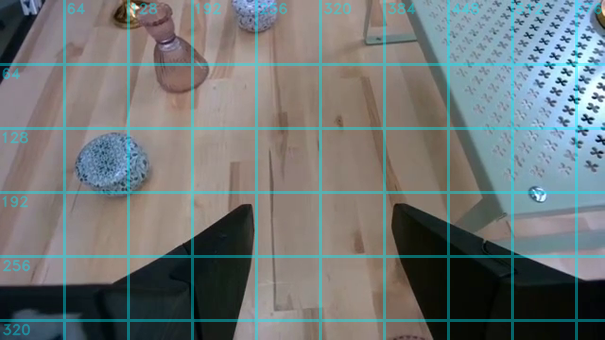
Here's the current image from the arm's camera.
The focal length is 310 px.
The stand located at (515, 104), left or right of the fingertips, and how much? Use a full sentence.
The left/right displacement of the stand located at (515, 104) relative to the tool tip is 12.8cm to the right.
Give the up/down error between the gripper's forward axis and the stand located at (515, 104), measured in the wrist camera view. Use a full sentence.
The up/down offset of the stand located at (515, 104) from the tool axis, in the gripper frame, is 2.6cm up.
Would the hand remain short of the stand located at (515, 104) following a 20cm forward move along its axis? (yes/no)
no
